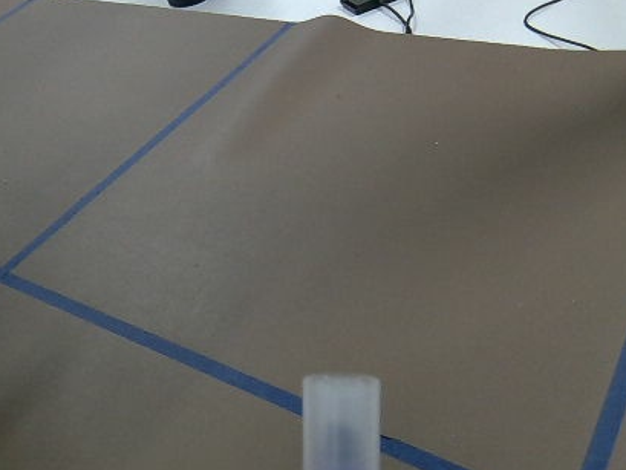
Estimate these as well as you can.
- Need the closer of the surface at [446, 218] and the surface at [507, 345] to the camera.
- the surface at [507, 345]
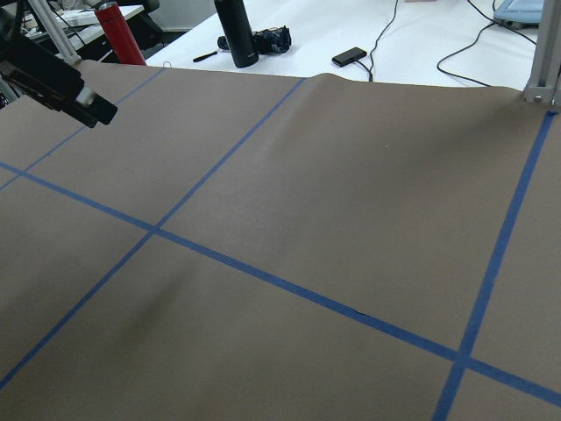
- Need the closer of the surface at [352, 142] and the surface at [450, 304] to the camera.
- the surface at [450, 304]
